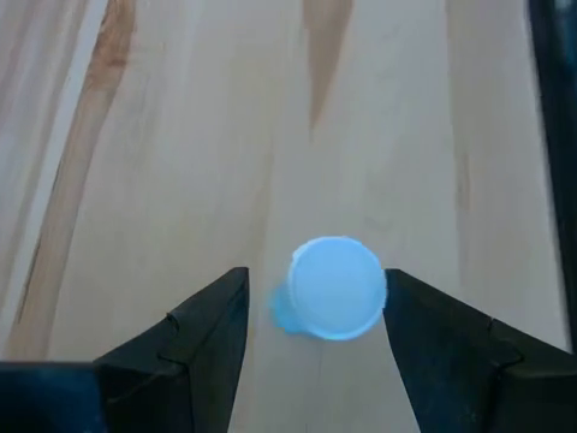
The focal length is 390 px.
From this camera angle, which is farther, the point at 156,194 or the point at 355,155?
the point at 355,155

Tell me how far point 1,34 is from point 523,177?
267 millimetres

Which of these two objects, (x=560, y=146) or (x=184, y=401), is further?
(x=560, y=146)

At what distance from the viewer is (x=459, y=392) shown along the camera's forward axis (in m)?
0.070

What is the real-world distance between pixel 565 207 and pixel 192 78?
20.1cm

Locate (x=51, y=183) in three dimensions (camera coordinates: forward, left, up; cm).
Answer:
(16.4, 10.1, 1.4)

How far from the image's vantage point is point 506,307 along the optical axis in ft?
0.602

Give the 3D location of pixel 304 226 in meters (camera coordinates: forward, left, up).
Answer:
(0.178, -0.007, -0.005)

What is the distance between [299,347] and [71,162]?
0.126m

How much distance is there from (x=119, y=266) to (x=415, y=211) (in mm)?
136

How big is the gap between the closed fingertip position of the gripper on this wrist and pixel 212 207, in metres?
0.081

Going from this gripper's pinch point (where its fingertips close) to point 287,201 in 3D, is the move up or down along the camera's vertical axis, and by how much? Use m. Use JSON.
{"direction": "up", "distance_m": 0.027}

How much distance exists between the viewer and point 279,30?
0.205 m

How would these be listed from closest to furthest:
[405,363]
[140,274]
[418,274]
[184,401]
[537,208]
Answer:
1. [184,401]
2. [405,363]
3. [140,274]
4. [418,274]
5. [537,208]

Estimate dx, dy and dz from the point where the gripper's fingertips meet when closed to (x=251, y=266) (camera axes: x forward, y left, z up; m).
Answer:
(0.059, 0.026, -0.002)

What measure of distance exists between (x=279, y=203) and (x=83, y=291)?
0.089 meters

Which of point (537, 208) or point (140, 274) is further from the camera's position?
point (537, 208)

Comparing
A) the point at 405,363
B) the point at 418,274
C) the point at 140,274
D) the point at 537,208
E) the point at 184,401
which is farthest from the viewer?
the point at 537,208

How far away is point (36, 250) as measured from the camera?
15.6cm

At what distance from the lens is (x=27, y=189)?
0.162 m

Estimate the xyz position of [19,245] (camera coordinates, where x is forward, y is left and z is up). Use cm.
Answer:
(15.5, 10.8, -1.2)

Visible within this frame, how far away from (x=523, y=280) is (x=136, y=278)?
0.180 metres

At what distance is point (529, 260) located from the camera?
19.2cm

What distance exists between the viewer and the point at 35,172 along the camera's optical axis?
0.538ft

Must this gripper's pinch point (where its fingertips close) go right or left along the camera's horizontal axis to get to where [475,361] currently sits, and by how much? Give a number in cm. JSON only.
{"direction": "right", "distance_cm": 2.2}

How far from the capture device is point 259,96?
19.2 centimetres

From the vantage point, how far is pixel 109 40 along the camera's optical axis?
18.7 centimetres
